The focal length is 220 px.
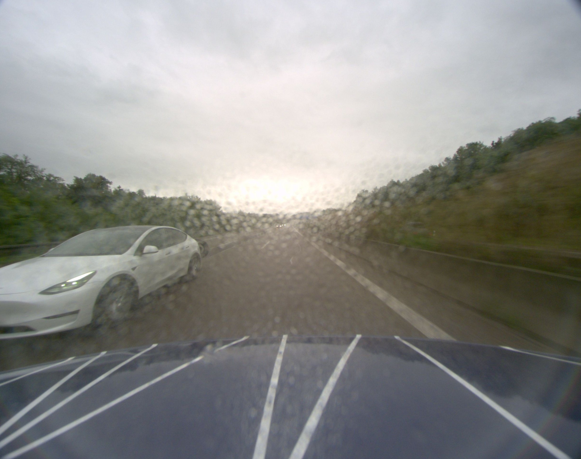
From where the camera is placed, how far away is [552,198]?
11.7 ft

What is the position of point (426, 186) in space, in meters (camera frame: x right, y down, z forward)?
(42.66, -13.50, 69.47)

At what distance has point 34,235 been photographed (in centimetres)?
1324

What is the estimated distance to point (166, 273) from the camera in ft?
15.8

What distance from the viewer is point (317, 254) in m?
11.5

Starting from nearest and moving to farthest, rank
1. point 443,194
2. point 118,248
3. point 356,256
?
point 118,248 → point 356,256 → point 443,194

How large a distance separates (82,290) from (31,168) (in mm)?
80732

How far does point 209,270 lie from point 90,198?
49.0 meters

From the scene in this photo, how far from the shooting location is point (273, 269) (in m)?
7.96

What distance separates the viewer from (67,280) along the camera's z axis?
10.6 feet

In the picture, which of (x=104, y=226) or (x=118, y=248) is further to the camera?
(x=104, y=226)

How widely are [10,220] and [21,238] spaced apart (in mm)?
1206

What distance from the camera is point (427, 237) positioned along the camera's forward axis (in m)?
7.02

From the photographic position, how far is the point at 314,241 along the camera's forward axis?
744 inches

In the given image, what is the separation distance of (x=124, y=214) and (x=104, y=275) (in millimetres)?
23986

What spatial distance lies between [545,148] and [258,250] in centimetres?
5052

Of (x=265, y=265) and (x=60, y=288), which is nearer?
(x=60, y=288)

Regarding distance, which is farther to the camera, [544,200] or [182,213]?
[182,213]

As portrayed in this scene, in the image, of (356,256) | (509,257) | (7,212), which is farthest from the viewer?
(7,212)

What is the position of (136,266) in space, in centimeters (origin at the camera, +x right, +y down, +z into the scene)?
(-290, 69, 403)

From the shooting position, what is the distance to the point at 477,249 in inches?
190

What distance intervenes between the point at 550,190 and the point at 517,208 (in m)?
0.49

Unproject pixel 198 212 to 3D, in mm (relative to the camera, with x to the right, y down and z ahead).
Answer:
(-16489, -3008, 38476)
